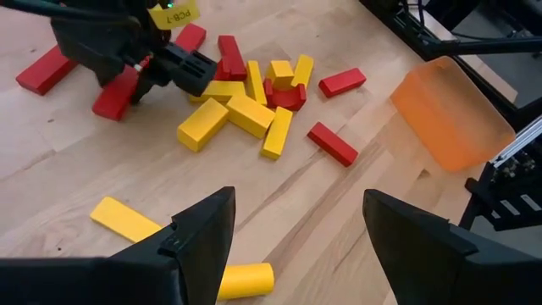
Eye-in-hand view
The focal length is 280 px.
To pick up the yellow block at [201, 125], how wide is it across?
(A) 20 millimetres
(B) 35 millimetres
B
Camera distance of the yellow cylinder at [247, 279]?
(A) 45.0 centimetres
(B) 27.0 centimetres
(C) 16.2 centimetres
B
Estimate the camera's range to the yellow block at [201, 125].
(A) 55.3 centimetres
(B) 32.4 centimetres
B
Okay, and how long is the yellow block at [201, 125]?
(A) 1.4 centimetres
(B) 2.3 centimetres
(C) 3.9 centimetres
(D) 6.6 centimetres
D
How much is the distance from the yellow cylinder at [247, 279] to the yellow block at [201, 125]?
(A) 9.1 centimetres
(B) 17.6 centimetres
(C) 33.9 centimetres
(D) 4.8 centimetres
B
